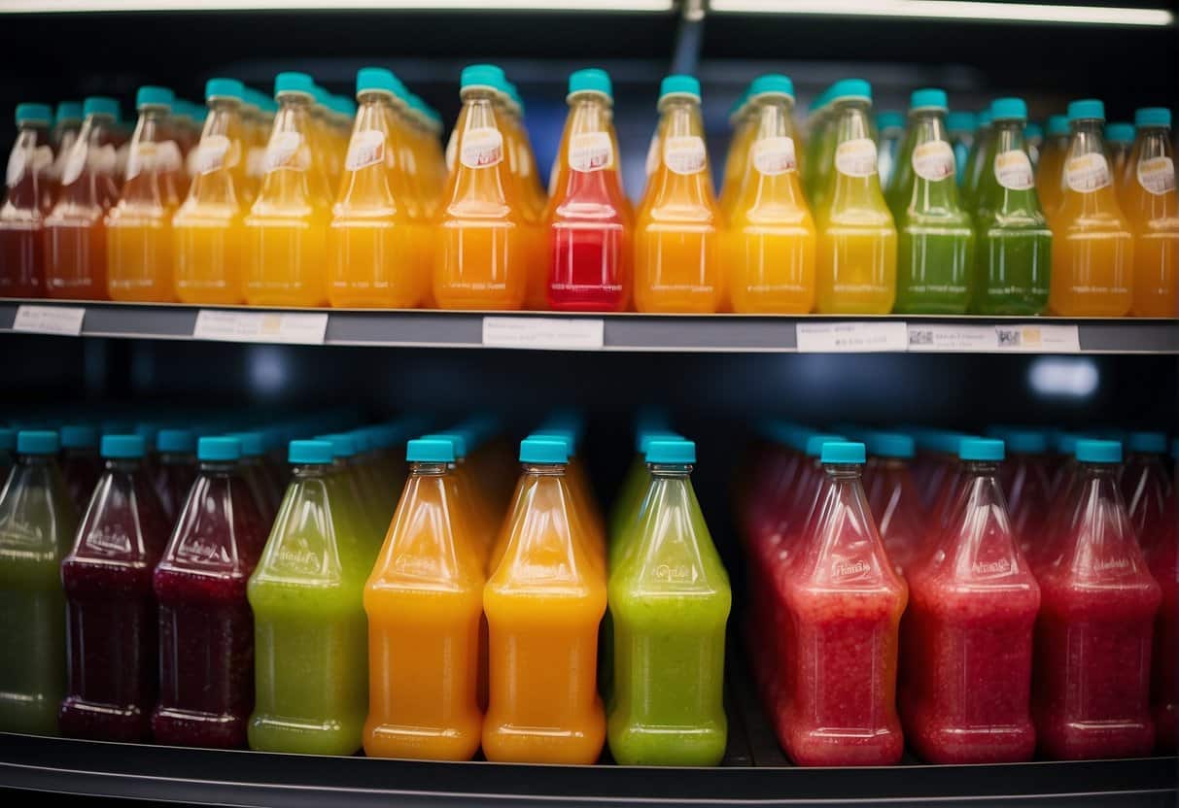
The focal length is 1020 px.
Question: Which is the bigger of the two objects in reality, the juice drink @ column 669, row 628 or the white price tag @ column 260, row 326? Answer in a sentence.
Answer: The juice drink is larger.

Question: How long is the pink juice bottle @ column 843, row 629? Answer in a sentence.
Answer: It measures roughly 20.2 cm.

Question: how far is the juice drink @ column 669, row 628 from the white price tag @ column 260, row 326 in real life
Tell me briefly.
Answer: ~32.1 cm

Question: Looking at this photo, what's the depth of the white price tag @ column 260, row 326? Answer in a sentence.
Answer: It's about 65.1 cm away.

Question: Which is of larger size, the orange juice bottle @ column 426, row 619 or the yellow juice bottle @ column 771, row 214? Answer in a sentence.
Answer: The orange juice bottle is physically larger.

